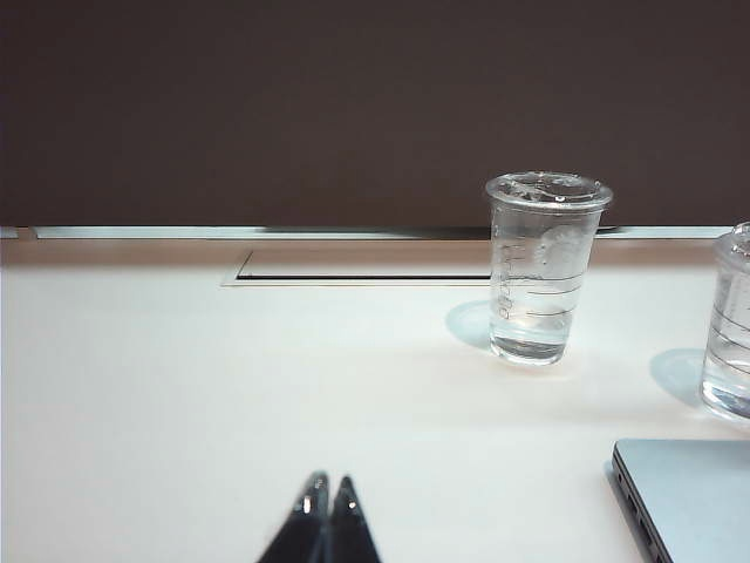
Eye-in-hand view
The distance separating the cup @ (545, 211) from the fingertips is 343 millimetres.
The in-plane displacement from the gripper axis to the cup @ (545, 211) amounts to 127 millimetres right and 67 millimetres down.
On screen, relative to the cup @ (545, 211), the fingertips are lower.
